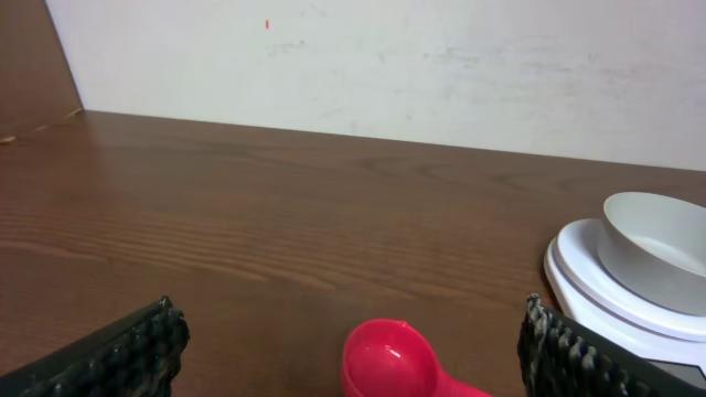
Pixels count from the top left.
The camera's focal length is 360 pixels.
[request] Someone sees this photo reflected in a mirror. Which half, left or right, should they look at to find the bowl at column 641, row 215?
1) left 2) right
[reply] 1
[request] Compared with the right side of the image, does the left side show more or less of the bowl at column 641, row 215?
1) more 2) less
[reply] 2
